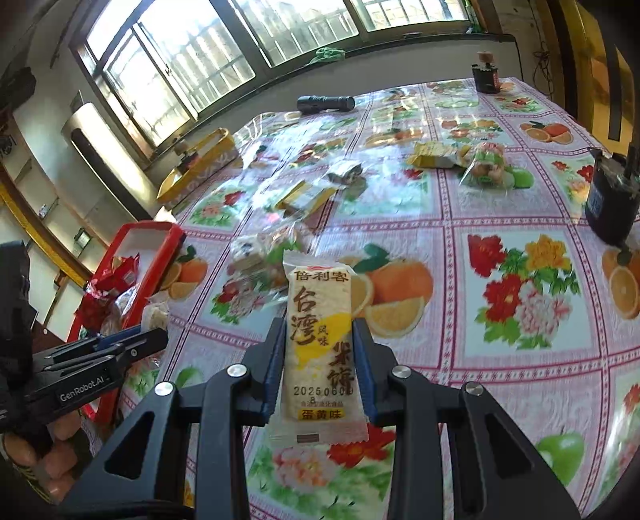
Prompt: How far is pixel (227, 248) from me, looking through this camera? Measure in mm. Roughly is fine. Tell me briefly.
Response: Roughly 290 millimetres.

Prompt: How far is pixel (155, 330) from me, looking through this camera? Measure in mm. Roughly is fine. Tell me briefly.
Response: Roughly 159 millimetres.

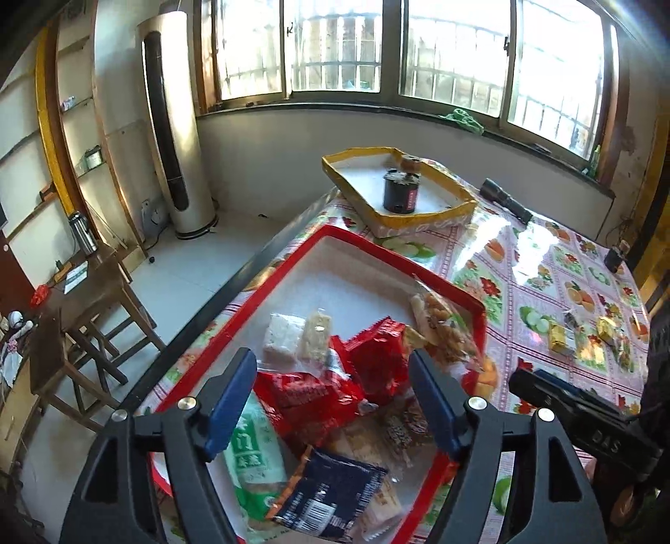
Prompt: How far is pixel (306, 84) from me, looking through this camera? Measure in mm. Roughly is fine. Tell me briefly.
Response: Roughly 1286 millimetres.

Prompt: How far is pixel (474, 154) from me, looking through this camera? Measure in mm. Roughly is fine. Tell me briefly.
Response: Roughly 1007 millimetres.

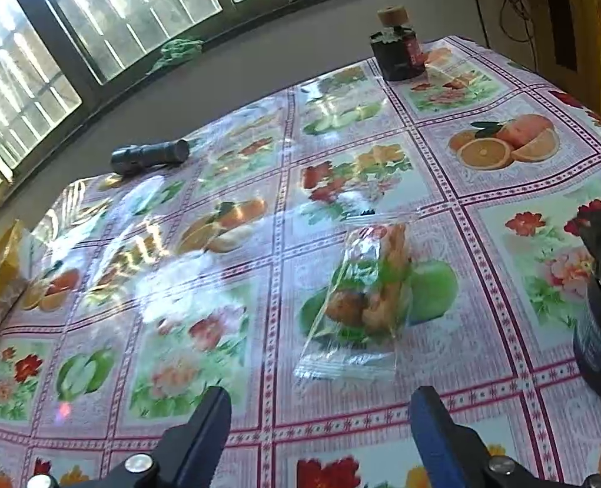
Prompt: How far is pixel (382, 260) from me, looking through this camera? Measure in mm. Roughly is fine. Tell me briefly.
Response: Roughly 183 millimetres.

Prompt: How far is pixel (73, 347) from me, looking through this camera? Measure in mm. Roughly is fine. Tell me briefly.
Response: Roughly 282 millimetres.

